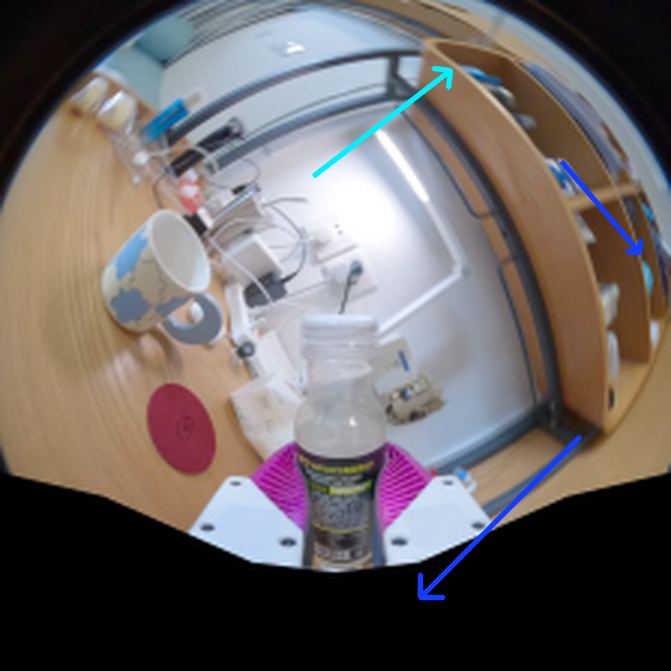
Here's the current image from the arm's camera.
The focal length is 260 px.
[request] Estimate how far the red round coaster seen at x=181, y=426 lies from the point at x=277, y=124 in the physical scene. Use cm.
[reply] around 61.6 cm
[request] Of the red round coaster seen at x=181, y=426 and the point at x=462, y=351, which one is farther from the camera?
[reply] the point at x=462, y=351
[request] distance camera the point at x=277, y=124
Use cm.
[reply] around 44.0 cm
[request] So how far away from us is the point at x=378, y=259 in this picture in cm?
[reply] around 50.2 cm
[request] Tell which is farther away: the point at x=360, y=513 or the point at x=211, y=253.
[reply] the point at x=211, y=253
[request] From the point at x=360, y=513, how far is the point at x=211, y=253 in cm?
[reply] around 41.9 cm
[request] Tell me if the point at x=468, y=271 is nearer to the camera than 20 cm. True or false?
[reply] false
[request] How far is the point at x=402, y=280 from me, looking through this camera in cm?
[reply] around 50.3 cm
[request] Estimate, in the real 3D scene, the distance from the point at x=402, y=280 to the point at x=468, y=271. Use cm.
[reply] around 13.6 cm
